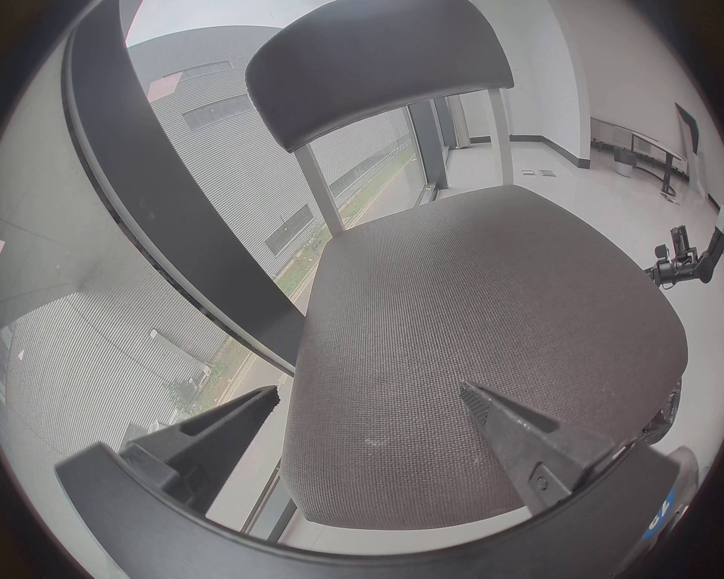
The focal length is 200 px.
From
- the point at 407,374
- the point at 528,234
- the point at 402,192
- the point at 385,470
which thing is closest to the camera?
the point at 385,470

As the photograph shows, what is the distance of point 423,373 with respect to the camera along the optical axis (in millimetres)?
131

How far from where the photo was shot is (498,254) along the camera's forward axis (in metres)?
0.179

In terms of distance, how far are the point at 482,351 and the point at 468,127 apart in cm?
318.9

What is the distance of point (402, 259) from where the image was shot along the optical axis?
0.226 meters

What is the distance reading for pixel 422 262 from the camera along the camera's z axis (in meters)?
0.210

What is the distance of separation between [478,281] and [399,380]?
115 mm

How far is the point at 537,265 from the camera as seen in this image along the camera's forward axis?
0.493ft

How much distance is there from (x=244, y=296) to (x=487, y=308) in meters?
0.230

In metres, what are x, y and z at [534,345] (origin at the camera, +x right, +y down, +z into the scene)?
(0.125, 0.040, 0.110)

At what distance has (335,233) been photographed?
36.2cm

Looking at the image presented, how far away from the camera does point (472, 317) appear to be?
146 millimetres

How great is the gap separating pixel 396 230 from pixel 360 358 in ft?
0.631

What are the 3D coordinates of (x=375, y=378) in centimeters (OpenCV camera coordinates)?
(1.0, 6.8, 14.2)

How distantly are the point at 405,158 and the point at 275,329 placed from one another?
1.227 m

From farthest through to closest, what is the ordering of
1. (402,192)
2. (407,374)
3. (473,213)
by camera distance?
(402,192), (473,213), (407,374)

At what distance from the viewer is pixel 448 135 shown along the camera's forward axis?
1980 mm

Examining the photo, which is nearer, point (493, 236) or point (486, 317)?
point (486, 317)

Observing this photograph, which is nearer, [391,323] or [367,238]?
[391,323]

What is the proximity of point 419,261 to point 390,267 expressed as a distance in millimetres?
34

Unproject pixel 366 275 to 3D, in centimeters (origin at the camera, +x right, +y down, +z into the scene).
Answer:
(0.6, -1.7, 23.1)

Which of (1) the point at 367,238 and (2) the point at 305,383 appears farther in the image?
(1) the point at 367,238

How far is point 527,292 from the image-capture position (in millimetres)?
138
